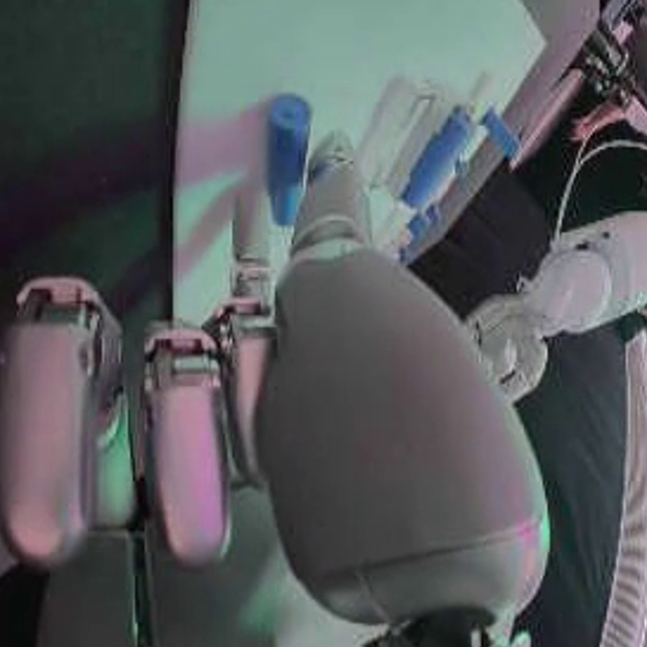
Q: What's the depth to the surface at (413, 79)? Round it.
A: 15 centimetres
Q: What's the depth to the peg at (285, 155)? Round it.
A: 10 centimetres
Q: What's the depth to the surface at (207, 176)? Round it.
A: 10 centimetres
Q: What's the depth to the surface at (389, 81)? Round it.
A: 13 centimetres
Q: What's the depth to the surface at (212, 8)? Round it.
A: 6 centimetres
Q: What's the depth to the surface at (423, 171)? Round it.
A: 20 centimetres
